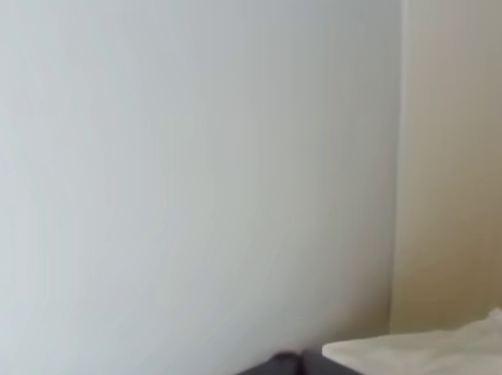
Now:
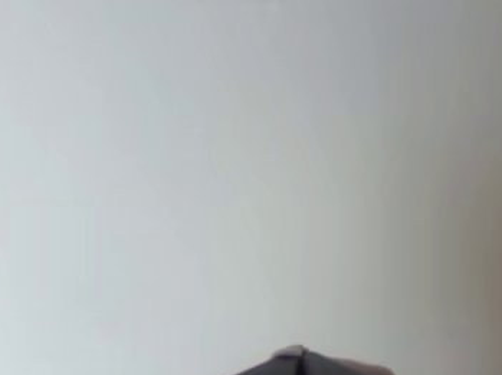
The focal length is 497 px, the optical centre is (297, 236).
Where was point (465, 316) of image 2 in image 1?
[280, 210]
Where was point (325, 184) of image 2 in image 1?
[93, 44]
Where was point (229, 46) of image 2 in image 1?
out of view
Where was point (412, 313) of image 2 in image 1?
[208, 202]
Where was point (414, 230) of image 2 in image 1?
[210, 104]
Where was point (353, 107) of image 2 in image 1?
out of view
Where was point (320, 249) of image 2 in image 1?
[84, 120]
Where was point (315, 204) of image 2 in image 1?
[79, 67]
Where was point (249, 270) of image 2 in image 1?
out of view
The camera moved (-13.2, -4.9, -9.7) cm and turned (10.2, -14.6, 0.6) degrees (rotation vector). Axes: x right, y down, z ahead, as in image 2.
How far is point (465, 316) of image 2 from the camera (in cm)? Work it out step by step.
Same point in image 1: (280, 210)
Lens distortion: too large to triangulate
Depth by eye ≈ 85.5 cm
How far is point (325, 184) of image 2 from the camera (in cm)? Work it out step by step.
Same point in image 1: (93, 44)
Lens distortion: too large to triangulate
Depth by eye ≈ 65.9 cm
